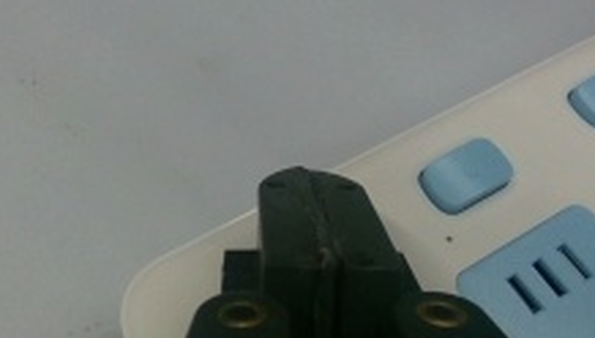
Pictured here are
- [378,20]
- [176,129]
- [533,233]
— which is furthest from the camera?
[378,20]

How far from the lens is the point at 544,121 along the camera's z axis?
131mm

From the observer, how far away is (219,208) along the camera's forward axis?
147 mm

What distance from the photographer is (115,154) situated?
0.500 feet

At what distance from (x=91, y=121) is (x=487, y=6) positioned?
124 millimetres

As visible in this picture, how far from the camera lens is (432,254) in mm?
113

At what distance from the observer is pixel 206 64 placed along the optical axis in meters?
0.17

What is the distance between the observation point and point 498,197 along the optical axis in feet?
0.39

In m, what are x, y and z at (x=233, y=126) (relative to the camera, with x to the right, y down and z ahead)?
(-0.018, -0.011, 0.160)

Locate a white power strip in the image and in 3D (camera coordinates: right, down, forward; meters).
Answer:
[525,230], at (0.044, 0.012, 0.117)

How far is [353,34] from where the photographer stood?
0.589 feet

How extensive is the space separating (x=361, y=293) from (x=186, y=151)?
0.297 feet

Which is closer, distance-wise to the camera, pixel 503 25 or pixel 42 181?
pixel 42 181

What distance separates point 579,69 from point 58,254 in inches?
5.04

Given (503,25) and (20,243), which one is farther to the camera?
(503,25)

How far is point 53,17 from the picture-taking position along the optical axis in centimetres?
17.4

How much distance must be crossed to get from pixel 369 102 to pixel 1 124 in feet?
0.33

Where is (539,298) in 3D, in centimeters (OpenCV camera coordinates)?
(4.4, 2.4, 11.0)
